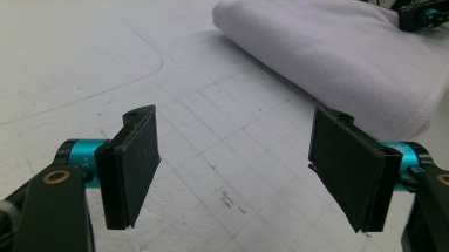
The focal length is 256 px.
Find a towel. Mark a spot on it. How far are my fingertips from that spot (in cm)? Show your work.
Where the fingertips would meet: pixel (231, 128), depth ~ 11.4 cm
Towel: pixel (341, 47), depth ~ 21.2 cm
Forward = object depth - fingertip depth = 21.2 - 11.4 = 9.8 cm
Right of the fingertips ~ 10.1 cm
Down from the fingertips ~ -6.1 cm
Total distance = sqrt(forward**2 + right**2 + down**2) = sqrt(9.8**2 + 10.1**2 + (-6.1)**2) = 15.3 cm
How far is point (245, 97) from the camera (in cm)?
20.7
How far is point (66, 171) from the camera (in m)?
0.069
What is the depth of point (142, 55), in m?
0.222
